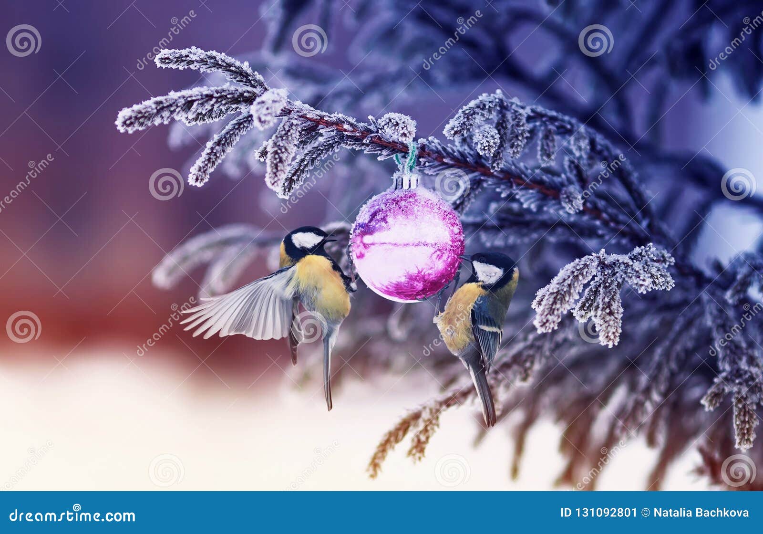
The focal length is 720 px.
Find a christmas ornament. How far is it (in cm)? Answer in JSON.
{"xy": [406, 239], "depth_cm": 47.0}
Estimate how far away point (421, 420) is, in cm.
65.6
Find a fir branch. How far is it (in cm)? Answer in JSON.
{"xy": [211, 65], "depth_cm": 47.0}
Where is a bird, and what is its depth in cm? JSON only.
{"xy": [284, 299], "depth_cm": 51.9}
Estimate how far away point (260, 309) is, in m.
0.52
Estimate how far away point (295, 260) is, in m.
0.52
